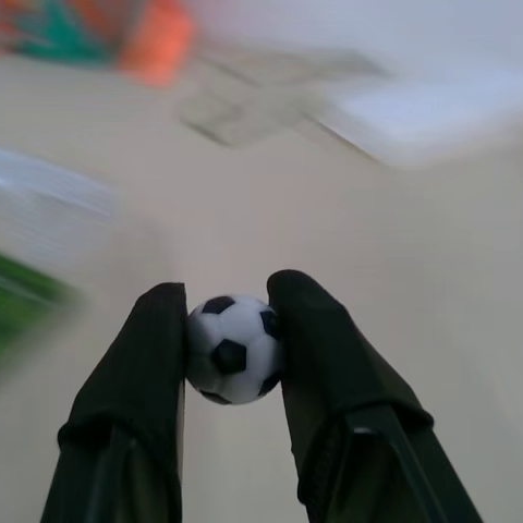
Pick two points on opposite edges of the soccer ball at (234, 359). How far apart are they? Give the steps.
Actual size ≈ 2.0 cm
Opposite edges: (234, 295), (234, 402)
Size in pixels = 402 - 295 = 107 px
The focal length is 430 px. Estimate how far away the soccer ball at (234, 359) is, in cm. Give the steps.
Depth = focal length * actual size / size in pixels = 430 * 2.0 / 107 = 8.0 cm
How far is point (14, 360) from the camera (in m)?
0.201
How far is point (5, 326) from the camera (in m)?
0.216
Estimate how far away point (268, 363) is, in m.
0.077
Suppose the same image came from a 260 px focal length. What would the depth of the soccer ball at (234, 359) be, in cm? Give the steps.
Depth = focal length * actual size / size in pixels = 260 * 2.0 / 107 = 4.9 cm
